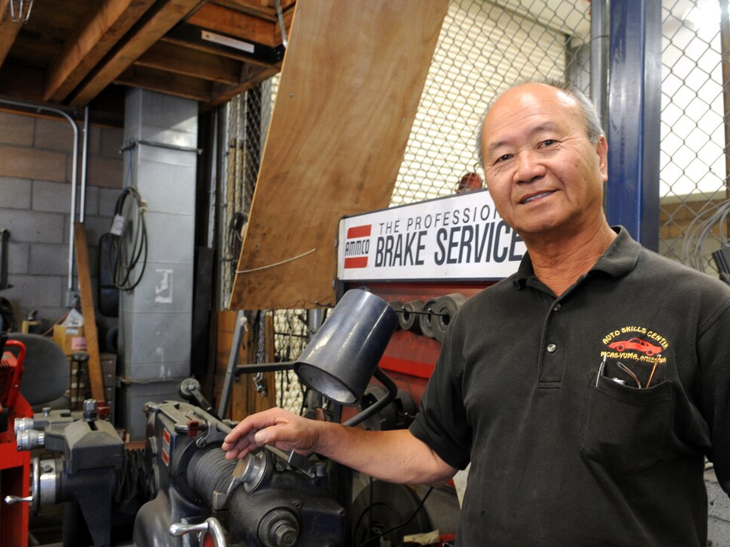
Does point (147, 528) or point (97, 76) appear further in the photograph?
point (97, 76)

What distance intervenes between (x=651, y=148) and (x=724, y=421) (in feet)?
2.38

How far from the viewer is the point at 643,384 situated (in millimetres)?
847

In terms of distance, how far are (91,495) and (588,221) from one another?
1.71 meters

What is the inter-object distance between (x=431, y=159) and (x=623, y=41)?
416cm

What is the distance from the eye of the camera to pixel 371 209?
2.40 meters

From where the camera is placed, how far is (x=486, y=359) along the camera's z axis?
1.06 m

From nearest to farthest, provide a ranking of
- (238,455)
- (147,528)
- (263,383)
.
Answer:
(238,455), (147,528), (263,383)

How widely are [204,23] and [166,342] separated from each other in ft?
7.57

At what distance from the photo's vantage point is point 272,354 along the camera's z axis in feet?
12.9

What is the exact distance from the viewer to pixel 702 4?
4.22 m

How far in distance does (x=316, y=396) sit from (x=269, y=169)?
89 centimetres

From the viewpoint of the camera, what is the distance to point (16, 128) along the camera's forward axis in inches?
181

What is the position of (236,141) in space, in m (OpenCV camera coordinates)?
(-1.07, -1.10, 4.81)

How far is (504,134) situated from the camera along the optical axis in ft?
3.49

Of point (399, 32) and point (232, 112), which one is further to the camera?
point (232, 112)

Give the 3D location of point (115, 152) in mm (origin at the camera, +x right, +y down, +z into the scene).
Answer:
(-2152, -1046, 4996)

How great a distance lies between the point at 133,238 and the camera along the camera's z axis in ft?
14.4

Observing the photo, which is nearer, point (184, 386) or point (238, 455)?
point (238, 455)

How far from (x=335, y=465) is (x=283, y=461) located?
621 millimetres

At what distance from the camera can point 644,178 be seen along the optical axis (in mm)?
1293

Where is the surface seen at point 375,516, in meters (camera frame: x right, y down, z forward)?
(0.04, 0.90, 2.12)

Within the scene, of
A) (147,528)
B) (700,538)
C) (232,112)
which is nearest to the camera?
(700,538)
